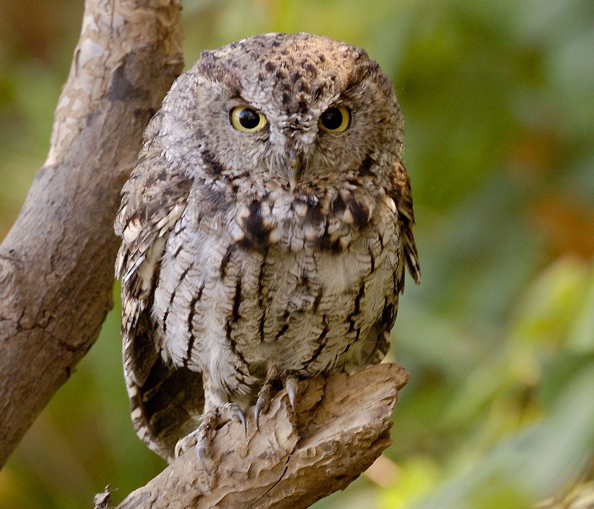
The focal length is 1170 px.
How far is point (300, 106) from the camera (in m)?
0.464
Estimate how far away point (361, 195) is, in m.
0.498
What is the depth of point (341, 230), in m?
0.491
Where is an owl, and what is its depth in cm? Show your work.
Pixel: (260, 235)
Edge pixels: (174, 458), (331, 39)
Size in the image = sqrt((331 - 174)^2 + (458 - 39)^2) = 447 px
Real size ≈ 19.0 cm
Distance from the camera = focal length * real size / size in the image = 1170 * 19.0 / 447 = 49.7 cm
